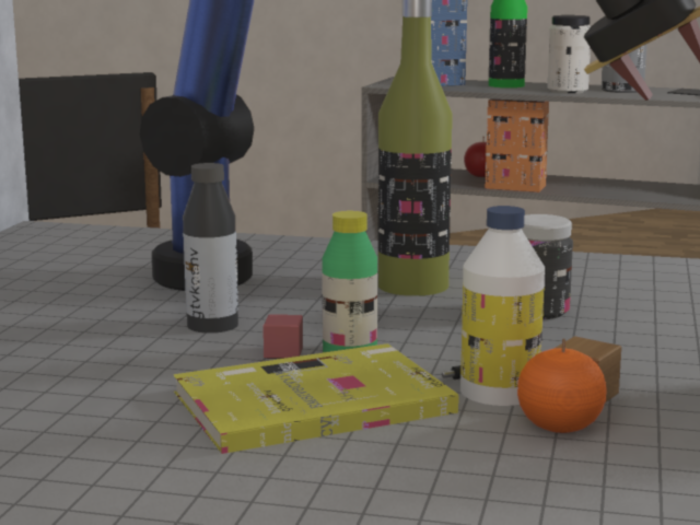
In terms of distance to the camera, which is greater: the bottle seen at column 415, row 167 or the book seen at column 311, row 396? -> The bottle
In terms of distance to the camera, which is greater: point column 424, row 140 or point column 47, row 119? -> Point column 47, row 119
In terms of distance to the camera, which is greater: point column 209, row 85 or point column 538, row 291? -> Point column 209, row 85
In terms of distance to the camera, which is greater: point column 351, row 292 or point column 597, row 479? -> Point column 351, row 292
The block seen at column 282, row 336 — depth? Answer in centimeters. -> 104.8 cm
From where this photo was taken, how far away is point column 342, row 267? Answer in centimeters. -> 102.4 cm
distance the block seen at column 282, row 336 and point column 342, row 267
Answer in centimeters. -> 8.4 cm
